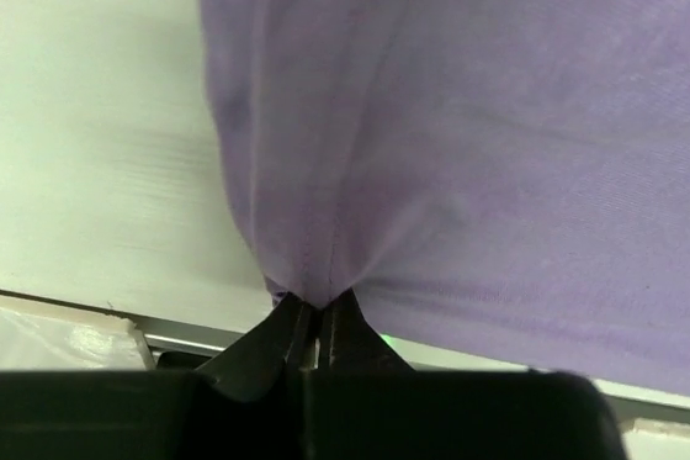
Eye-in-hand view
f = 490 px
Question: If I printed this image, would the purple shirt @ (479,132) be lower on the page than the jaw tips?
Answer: no

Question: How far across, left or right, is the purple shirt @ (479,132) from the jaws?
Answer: right 3.3 cm

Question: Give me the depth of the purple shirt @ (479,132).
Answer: 9.7 cm

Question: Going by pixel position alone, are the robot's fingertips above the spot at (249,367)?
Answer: yes

